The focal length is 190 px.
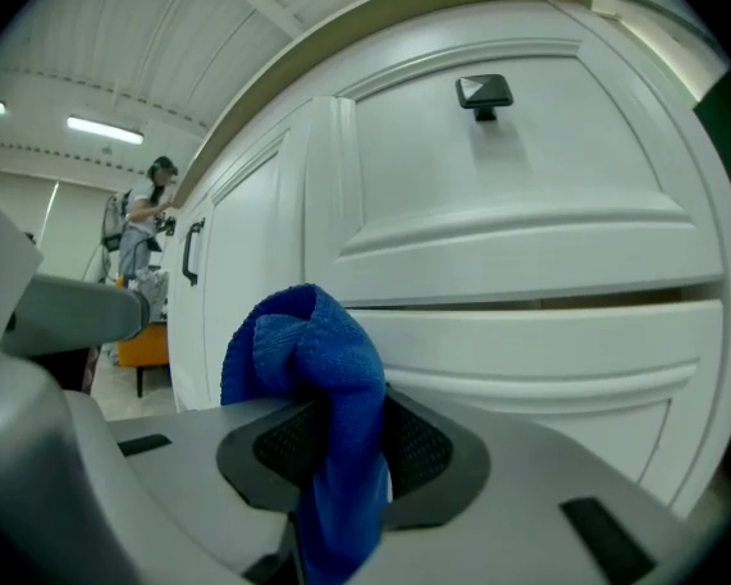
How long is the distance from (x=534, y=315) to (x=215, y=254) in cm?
35.4

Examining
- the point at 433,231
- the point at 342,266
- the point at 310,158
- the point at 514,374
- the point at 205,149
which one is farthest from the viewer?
the point at 205,149

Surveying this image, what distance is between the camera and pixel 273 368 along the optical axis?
2.95 inches

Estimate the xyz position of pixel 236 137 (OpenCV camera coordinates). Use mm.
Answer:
(-235, -286, 257)

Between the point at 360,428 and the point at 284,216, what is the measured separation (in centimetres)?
16.6

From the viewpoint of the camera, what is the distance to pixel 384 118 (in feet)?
0.38

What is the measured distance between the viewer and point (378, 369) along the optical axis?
0.09 metres

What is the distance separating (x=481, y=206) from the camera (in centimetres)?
8.6

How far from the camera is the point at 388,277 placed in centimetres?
10.5

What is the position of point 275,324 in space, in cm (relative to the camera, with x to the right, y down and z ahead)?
(-4.1, 1.5, 8.3)

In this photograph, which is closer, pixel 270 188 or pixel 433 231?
pixel 433 231

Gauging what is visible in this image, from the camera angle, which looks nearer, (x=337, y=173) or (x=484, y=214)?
(x=484, y=214)

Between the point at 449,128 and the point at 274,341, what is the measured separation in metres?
0.15

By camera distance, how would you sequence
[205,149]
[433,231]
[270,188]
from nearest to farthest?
[433,231] → [270,188] → [205,149]

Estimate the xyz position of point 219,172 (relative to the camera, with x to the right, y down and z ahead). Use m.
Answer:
(-0.270, -0.225, 0.273)

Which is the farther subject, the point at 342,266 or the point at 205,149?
the point at 205,149

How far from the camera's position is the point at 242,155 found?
224mm

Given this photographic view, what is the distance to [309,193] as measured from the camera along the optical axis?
141 mm

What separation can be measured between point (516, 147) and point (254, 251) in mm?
232

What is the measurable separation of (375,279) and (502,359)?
75 mm

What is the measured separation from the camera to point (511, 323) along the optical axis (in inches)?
2.95

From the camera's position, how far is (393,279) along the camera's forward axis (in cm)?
10.3

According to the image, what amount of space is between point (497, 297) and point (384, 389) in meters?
0.07
